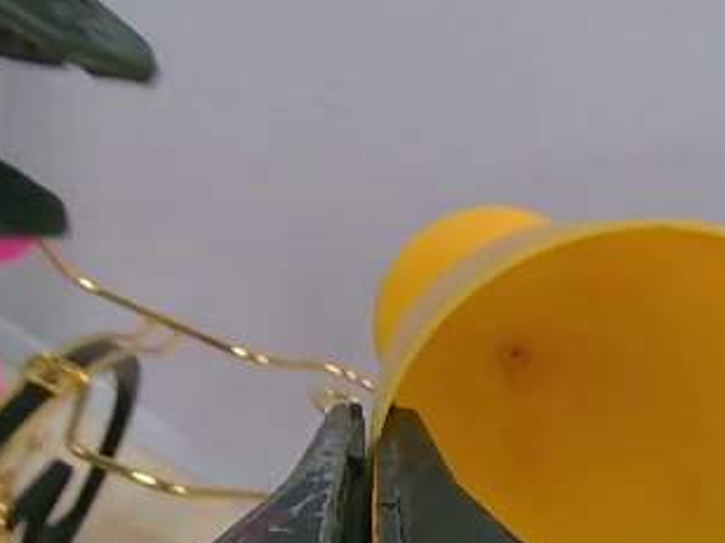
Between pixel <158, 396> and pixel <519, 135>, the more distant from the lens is pixel <158, 396>.
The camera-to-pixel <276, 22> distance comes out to 25.1 inches.
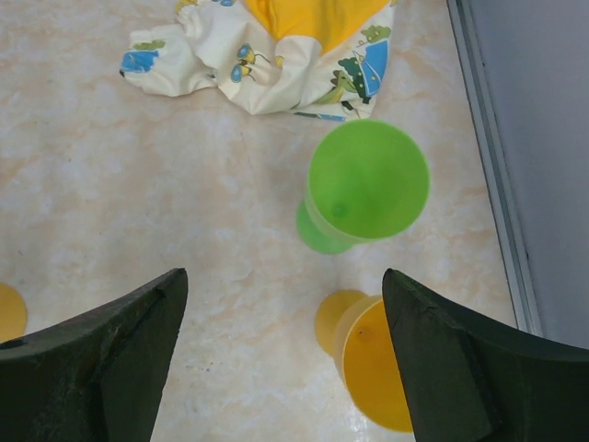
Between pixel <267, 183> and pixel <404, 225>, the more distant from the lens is pixel <267, 183>.
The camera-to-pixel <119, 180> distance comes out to 15.6 inches.
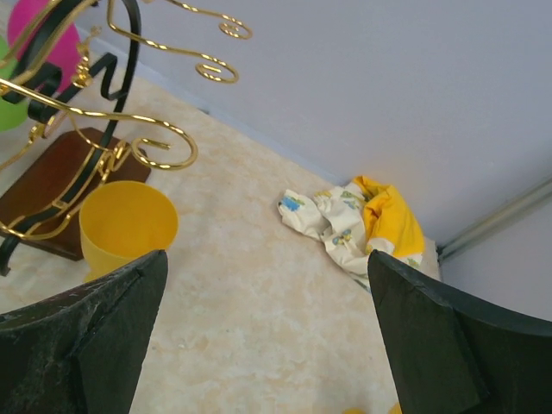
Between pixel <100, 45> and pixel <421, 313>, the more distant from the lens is pixel <100, 45>.
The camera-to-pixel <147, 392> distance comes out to 14.6 inches.
